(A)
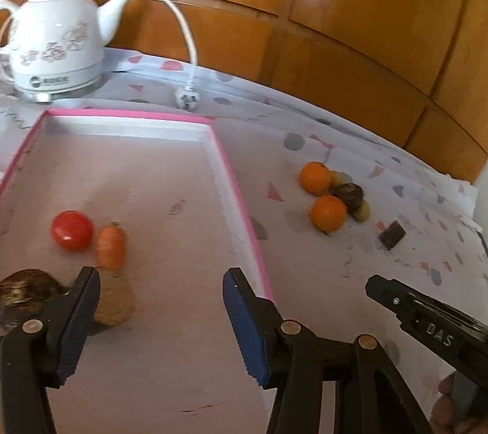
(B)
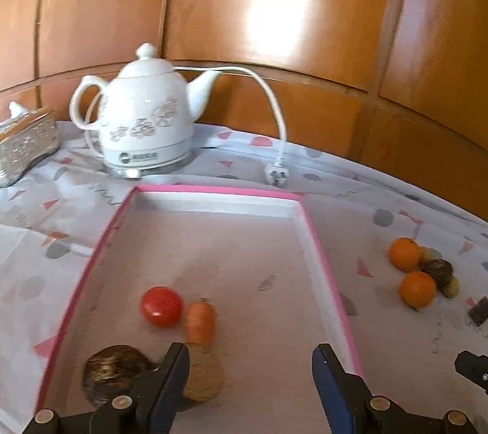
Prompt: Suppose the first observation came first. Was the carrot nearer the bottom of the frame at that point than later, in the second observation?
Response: No.

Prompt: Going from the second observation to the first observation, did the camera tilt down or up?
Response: Down.

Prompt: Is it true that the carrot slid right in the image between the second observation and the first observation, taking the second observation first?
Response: No.

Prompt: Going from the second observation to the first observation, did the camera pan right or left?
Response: Right.

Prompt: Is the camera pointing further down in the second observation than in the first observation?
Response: No.

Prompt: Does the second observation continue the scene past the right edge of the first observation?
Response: No.

